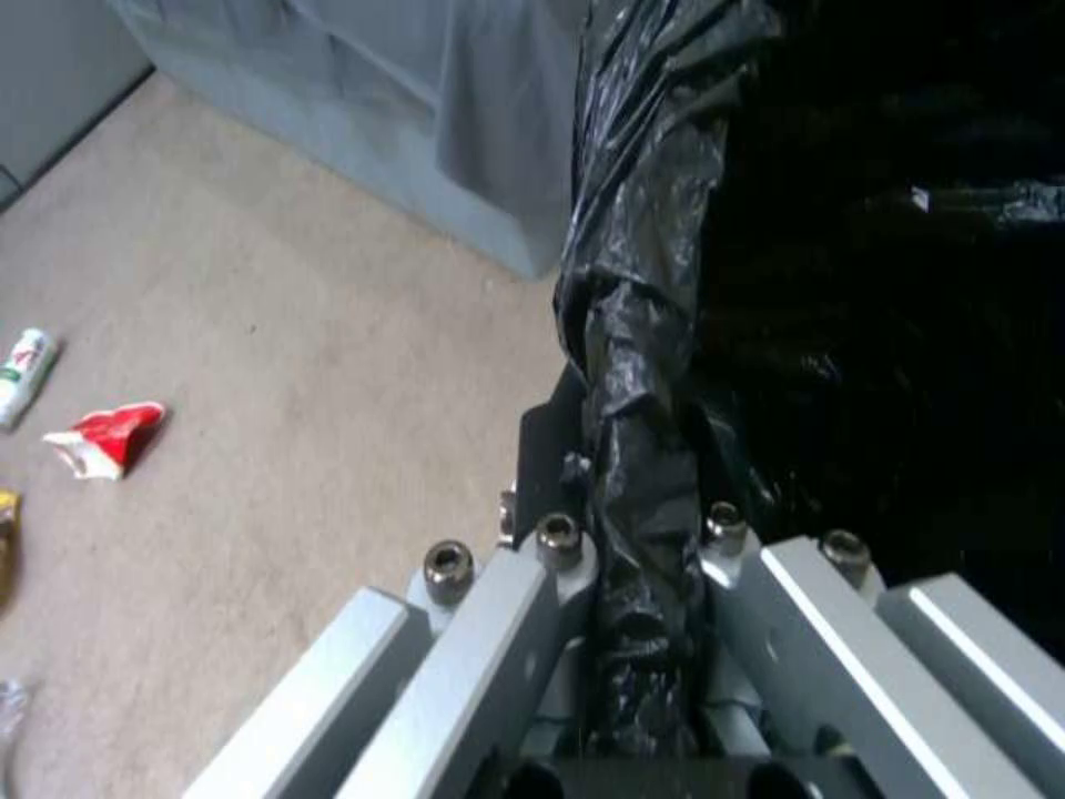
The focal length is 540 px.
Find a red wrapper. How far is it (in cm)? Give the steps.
Location: (108, 436)
Edge pixels: (98, 410), (126, 471)
Span in pixels = sqrt((126 - 98)^2 + (471 - 410)^2) = 67 px
Real span ≈ 9.0 cm
Depth = focal length * real span / span in pixels = 540 * 9.0 / 67 = 72.5 cm
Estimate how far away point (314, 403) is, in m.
0.67
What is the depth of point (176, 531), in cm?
65.2
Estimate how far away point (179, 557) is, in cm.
63.3
